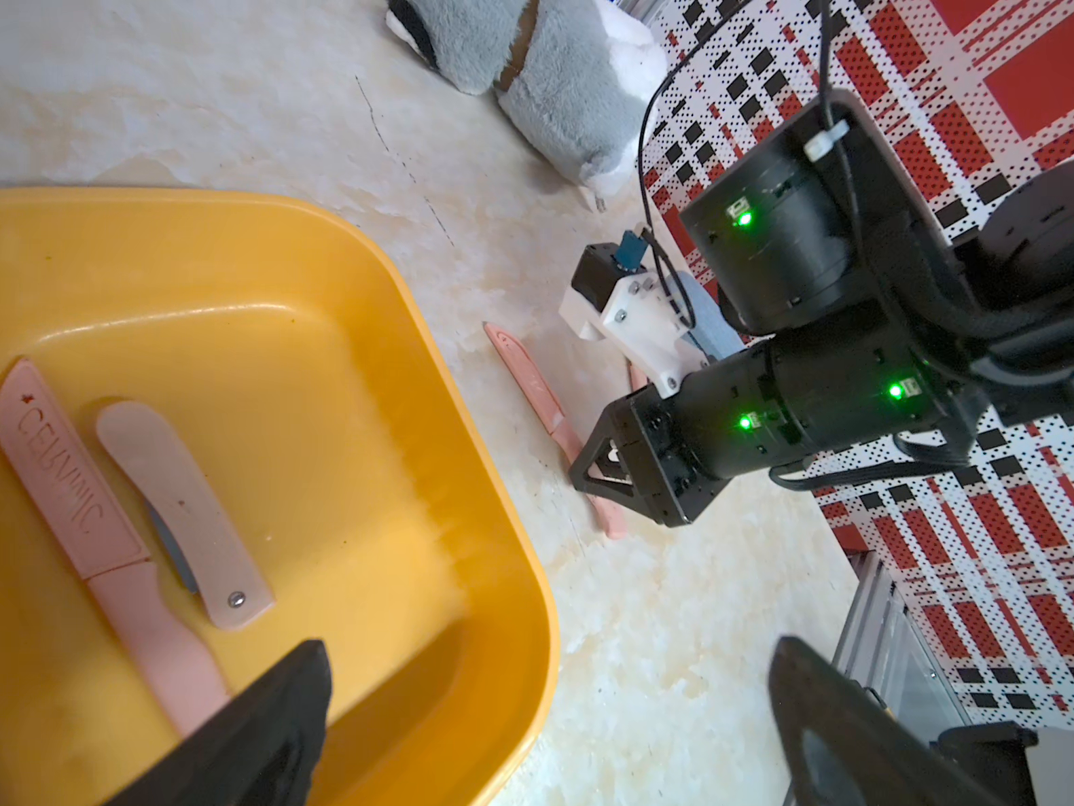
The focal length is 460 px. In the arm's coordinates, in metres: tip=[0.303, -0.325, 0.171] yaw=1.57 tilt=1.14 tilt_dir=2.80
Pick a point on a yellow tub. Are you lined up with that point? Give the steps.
Yellow tub: at (221, 307)
Spot straight below the gripper: (339, 685)
Gap right in the image ≈ -0.094 m
Gap up in the image ≈ 0.151 m
Image right, in the arm's axes = (cos(yaw), sin(yaw)) = (cos(1.57), sin(1.57)) = (0.001, 1.000)
Image up, in the arm's axes = (-sin(yaw), cos(yaw)) = (-1.000, 0.001)
Move = gap right * image right + gap up * image up = -0.094 * (0.001, 1.000) + 0.151 * (-1.000, 0.001) = (-0.151, -0.094) m
Goal = tip + move = (0.303, -0.325) + (-0.151, -0.094) = (0.152, -0.419) m
Distance to move = sqrt((-0.151)^2 + (-0.094)^2) = 0.178 m
Lined up (within 0.02 m)? 0.178 >= 0.02, so no
